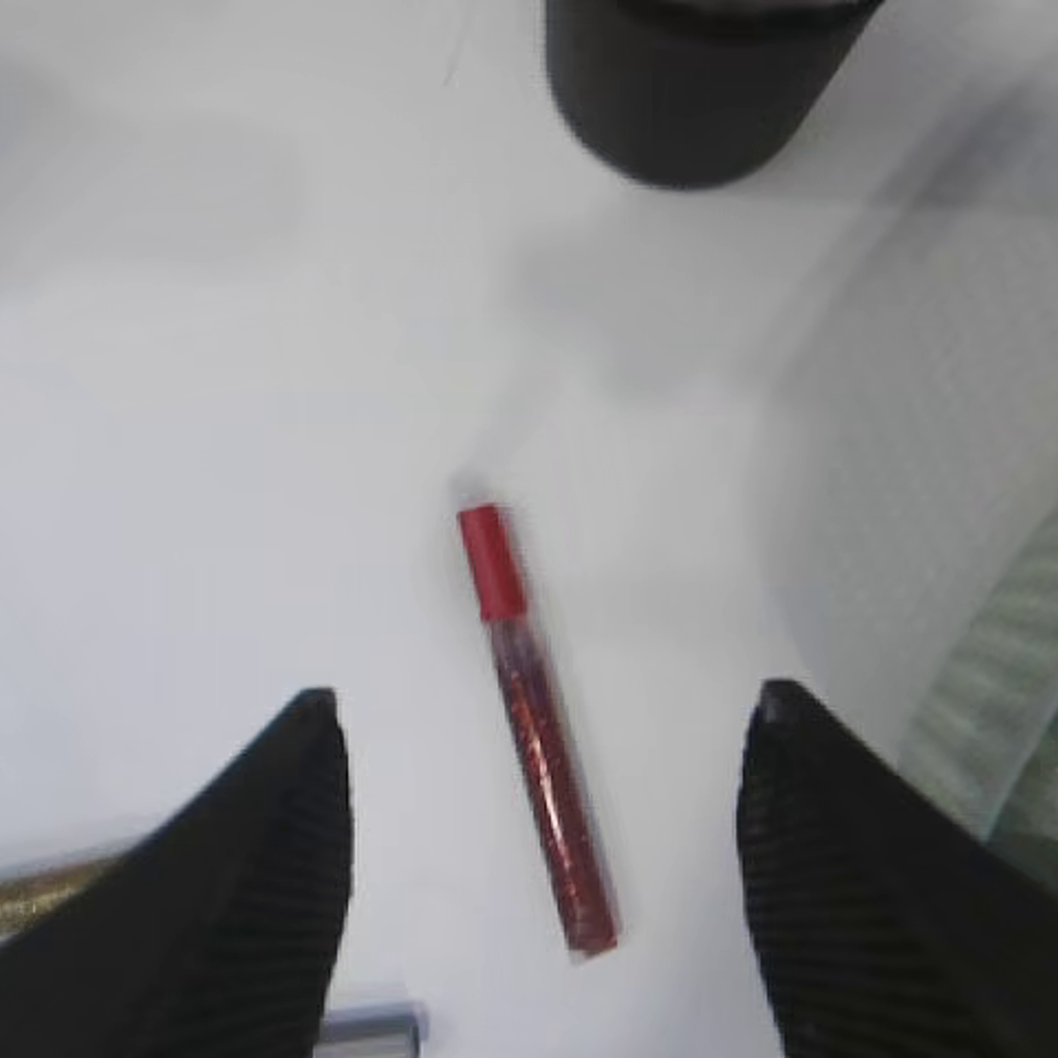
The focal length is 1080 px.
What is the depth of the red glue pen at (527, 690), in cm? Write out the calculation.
Physical span ≈ 12.6 cm
Endpoints: (480, 508), (595, 952)
Apparent span = √((595 − 480)² + (952 − 508)²) = 459 px
Distance from the camera = focal length × physical span ÷ apparent span = 1080 × 12.6 ÷ 459 = 29.6 cm
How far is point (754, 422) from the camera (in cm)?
31.4
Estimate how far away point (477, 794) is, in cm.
31.0
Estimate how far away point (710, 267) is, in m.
0.317
